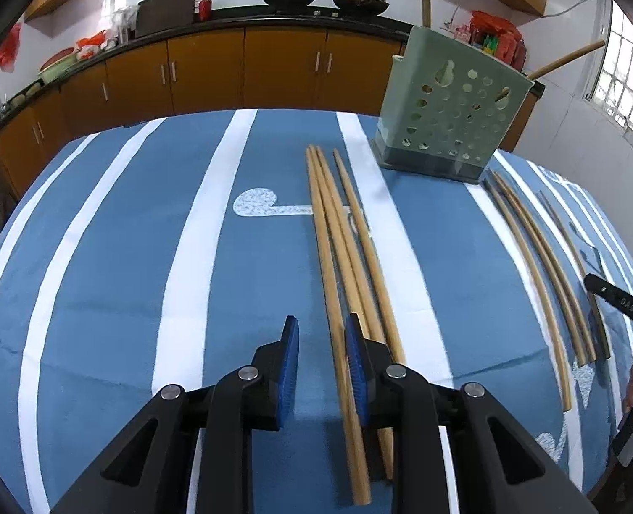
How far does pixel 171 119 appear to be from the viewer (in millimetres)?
277

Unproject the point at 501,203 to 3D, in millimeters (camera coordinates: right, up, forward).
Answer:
(206, 60, 232)

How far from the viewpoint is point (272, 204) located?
190 millimetres

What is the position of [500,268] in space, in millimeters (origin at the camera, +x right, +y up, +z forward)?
(154, -9, 177)

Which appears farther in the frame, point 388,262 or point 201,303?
point 388,262

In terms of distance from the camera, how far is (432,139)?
213mm

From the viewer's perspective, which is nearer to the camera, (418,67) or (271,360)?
(271,360)

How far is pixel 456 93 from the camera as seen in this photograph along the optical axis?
16.9cm

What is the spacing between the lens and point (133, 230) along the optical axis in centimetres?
16.2

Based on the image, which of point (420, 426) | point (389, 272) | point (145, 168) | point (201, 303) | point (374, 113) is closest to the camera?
point (420, 426)

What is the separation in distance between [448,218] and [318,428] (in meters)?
0.192

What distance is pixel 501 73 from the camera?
0.141m

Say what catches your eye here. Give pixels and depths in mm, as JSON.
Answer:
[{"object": "perforated green plastic holder", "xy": [454, 111], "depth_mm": 185}]

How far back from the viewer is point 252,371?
0.251 feet

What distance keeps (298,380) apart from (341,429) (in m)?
0.033

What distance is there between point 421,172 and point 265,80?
3.872ft

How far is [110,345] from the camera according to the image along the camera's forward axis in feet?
0.357

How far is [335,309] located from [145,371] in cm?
11.2
